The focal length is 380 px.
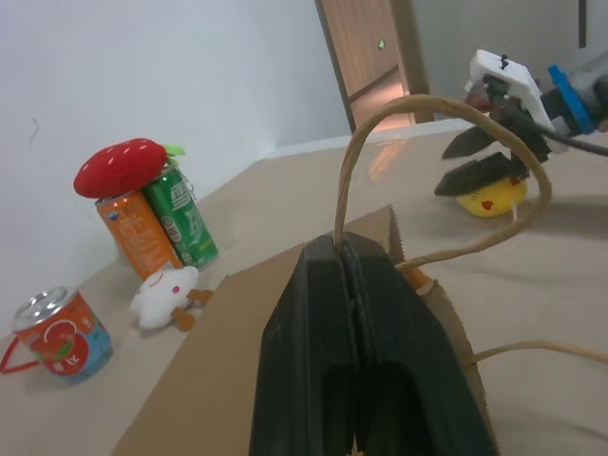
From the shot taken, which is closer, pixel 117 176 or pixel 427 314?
pixel 427 314

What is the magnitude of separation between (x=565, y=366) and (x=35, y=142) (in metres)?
0.714

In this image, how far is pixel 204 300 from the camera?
0.438 m

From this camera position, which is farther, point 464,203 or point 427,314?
point 464,203

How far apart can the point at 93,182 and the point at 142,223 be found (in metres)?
0.073

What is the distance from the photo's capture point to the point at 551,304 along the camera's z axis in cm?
27.8

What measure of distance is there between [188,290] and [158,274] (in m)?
0.046

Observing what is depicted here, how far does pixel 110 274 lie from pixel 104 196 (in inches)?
8.85

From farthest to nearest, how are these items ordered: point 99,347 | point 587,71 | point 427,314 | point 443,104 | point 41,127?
point 41,127
point 99,347
point 587,71
point 443,104
point 427,314

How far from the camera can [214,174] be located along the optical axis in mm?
862

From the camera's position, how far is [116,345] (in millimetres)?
431

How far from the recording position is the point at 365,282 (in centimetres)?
6.9

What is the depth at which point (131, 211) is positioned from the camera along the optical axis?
1.533 feet

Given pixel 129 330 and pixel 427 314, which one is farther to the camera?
pixel 129 330

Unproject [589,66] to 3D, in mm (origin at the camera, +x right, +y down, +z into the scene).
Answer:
(243, -138, 319)

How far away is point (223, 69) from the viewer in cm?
88.8

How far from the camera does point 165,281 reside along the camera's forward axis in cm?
44.1

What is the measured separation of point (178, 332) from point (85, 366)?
0.321 ft

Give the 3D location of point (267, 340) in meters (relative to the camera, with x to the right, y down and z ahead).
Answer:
(-0.007, 0.020, 0.067)

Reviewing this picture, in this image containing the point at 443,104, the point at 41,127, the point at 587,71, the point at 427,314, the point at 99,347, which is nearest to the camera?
the point at 427,314

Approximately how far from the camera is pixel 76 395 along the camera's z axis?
0.373 m

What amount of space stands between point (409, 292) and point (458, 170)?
0.329 metres

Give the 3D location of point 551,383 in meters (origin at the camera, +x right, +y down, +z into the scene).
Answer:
(0.151, 0.096, 0.227)
